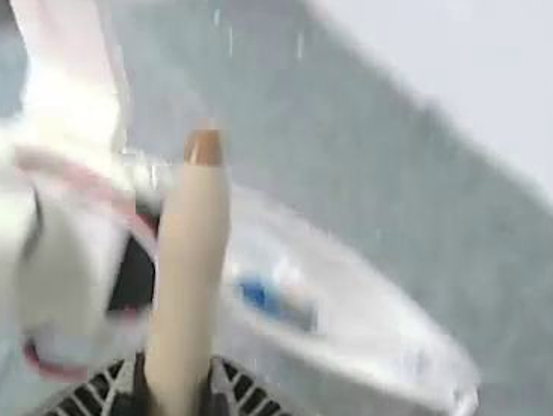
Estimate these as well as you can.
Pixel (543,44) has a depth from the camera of 517mm.
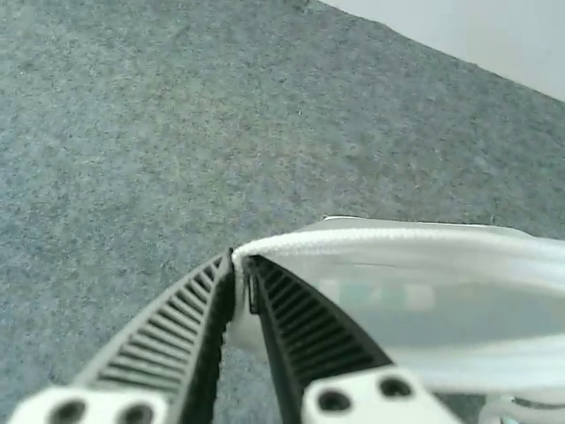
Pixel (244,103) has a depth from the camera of 369mm.
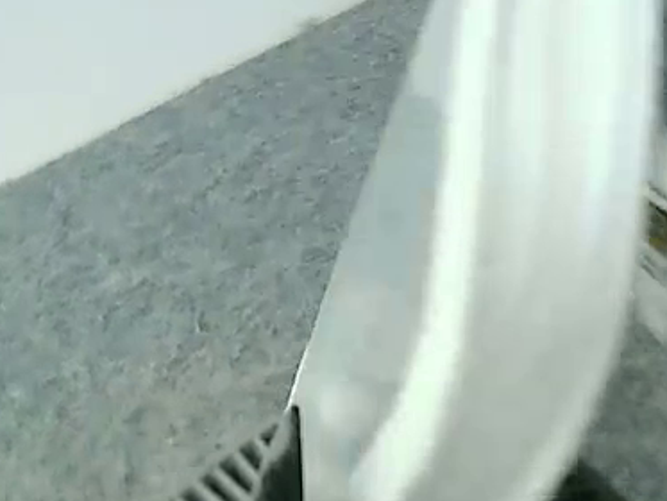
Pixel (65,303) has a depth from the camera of 393mm.
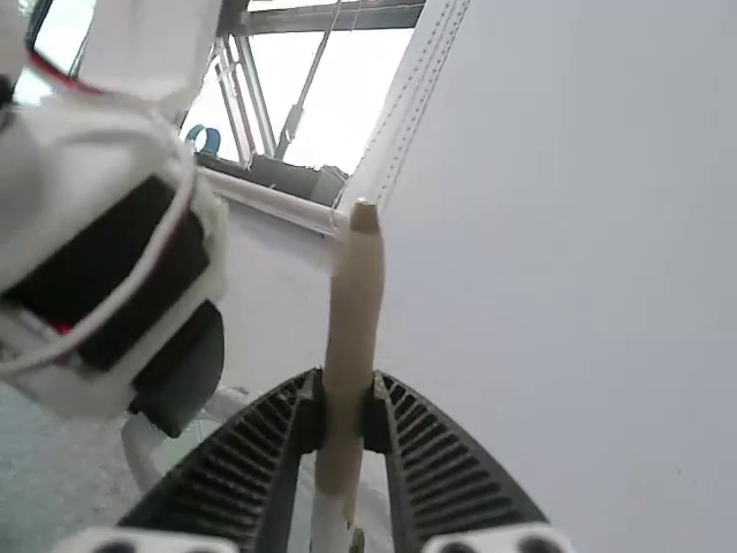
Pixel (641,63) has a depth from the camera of 455mm.
